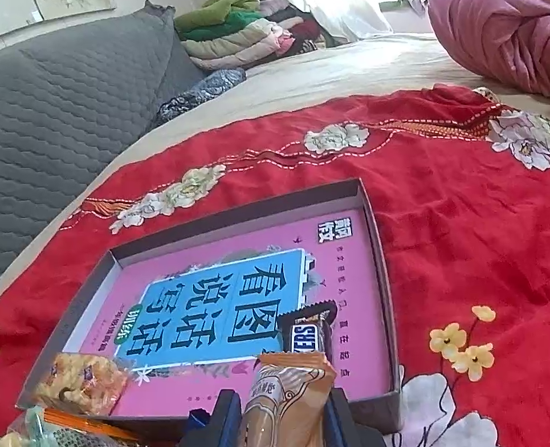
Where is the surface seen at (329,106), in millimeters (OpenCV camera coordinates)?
(99, -224, 633)

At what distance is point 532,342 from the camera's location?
156 millimetres

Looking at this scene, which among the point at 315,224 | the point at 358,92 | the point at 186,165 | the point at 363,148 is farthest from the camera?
the point at 358,92

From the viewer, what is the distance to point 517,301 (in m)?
0.196

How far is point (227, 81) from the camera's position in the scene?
1.416 meters

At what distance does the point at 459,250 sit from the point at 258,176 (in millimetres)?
283

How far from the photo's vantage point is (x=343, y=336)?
0.685ft

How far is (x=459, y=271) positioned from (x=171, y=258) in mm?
292

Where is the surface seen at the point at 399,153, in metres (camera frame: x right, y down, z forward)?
(0.145, -0.089, 0.396)

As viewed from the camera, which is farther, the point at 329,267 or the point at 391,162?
the point at 391,162

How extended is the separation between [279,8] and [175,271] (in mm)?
2361

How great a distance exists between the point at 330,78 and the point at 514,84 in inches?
19.96

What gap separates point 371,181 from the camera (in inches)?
14.29

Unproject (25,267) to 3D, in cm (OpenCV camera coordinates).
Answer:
(-49.7, 5.6, 57.0)

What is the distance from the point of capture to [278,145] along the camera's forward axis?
0.534 m

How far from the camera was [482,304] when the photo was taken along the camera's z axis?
0.196 meters

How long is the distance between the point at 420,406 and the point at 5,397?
0.387 metres

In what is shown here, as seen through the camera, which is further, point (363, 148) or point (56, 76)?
point (56, 76)

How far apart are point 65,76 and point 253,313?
46.03 inches

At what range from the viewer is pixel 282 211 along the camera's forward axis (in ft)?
1.152

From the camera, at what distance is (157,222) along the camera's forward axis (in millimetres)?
483

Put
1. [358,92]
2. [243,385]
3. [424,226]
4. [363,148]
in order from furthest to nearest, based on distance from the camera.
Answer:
[358,92]
[363,148]
[424,226]
[243,385]

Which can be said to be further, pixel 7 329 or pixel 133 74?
pixel 133 74
